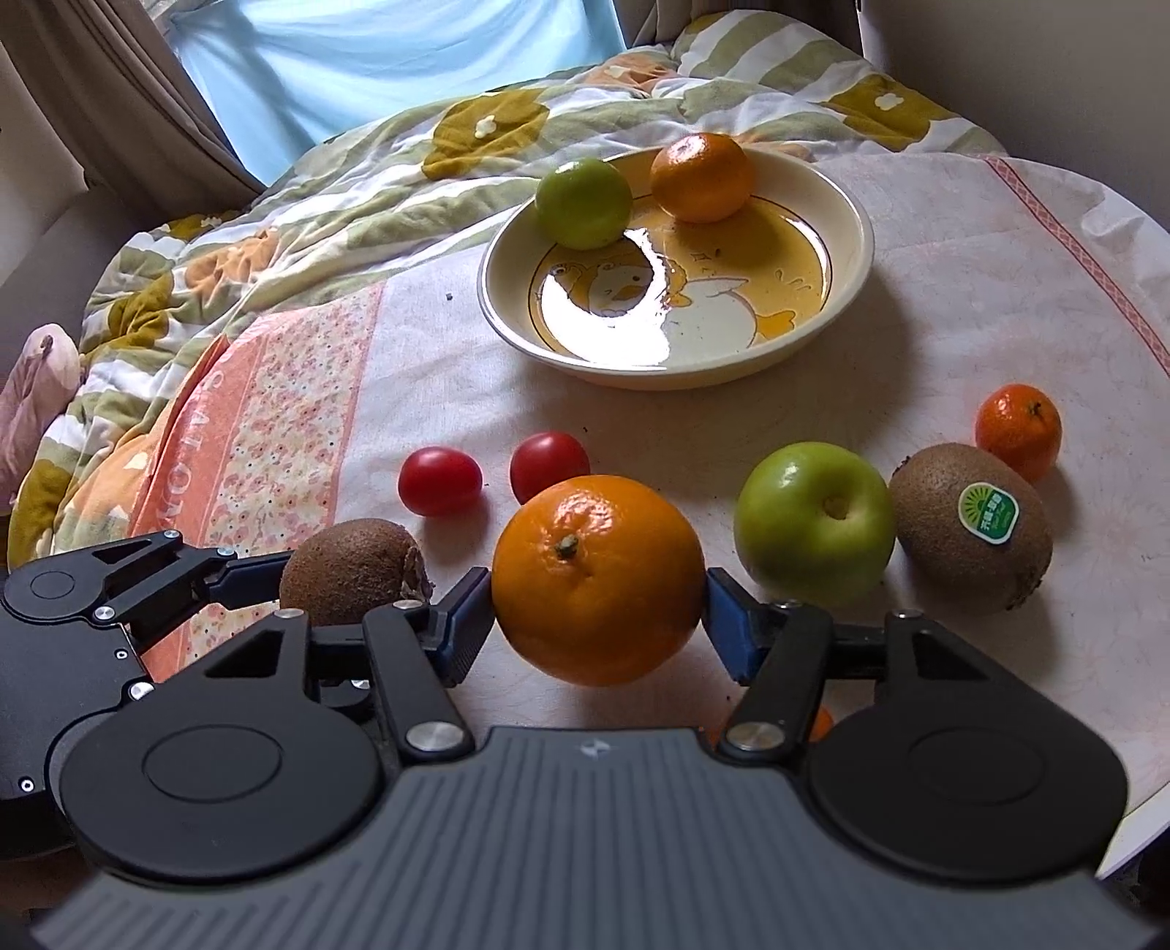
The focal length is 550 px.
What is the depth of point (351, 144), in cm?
100.8
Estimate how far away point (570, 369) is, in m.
0.215
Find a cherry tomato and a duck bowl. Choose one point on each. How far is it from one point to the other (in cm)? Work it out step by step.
Cherry tomato: pixel (546, 460), depth ≈ 20.5 cm
Duck bowl: pixel (676, 305), depth ≈ 26.0 cm
Offset across the image ≈ 9.5 cm
Depth offset = 26.0 − 20.5 = 5.5 cm
Total distance = √(offset across the image² + depth offset²) = √(9.5² + 5.5²) = 11.0 cm
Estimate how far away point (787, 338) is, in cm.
19.2
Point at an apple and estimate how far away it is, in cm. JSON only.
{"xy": [814, 509], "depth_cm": 14.3}
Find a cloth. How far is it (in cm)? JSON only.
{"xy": [408, 189], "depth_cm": 84.4}
